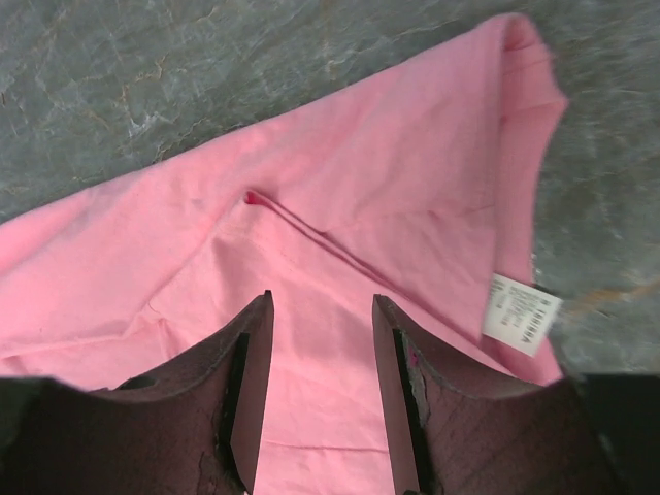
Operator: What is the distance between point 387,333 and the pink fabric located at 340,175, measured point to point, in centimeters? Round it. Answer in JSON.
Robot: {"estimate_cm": 10}
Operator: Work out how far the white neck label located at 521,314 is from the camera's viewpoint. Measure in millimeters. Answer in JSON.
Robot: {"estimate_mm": 190}
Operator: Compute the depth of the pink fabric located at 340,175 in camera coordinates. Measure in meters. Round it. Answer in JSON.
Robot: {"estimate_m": 0.20}
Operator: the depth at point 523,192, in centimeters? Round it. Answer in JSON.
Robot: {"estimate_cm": 18}
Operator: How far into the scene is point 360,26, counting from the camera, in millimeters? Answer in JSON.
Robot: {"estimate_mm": 198}
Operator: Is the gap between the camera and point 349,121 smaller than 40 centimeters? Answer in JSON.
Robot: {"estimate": true}
